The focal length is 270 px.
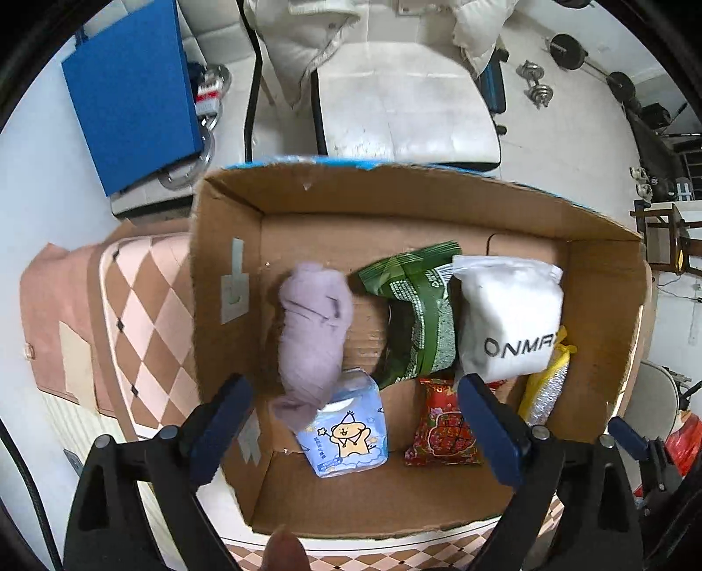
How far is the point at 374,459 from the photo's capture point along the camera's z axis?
0.773ft

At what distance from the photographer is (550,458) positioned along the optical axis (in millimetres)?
53

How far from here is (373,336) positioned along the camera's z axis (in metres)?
0.248

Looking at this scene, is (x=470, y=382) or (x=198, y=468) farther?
(x=470, y=382)

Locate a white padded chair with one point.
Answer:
(395,101)

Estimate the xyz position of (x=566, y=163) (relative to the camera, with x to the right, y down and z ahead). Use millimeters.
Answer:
(1128, -709, 952)

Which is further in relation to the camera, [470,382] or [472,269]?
[472,269]

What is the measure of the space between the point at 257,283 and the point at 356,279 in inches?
3.44

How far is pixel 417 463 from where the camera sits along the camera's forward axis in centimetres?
24.3

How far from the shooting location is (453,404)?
0.742 ft

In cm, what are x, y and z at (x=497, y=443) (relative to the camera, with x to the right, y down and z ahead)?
(5.0, 5.1, 7.4)

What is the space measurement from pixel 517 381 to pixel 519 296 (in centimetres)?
13.4

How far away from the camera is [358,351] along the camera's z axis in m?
0.251

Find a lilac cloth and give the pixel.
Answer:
(314, 334)

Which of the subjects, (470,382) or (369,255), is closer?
(470,382)

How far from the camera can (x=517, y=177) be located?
0.948 meters

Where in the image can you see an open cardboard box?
[228,246]

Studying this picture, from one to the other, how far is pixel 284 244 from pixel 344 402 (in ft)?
0.478

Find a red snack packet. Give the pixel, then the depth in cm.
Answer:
(443, 426), 22.9 cm

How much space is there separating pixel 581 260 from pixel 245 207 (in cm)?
32.9

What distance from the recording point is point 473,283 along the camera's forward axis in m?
0.195

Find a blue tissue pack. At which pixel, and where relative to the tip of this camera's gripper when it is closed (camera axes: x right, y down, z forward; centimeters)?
[347, 433], offset (-0.5, 8.9, 9.4)

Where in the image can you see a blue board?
[127,92]
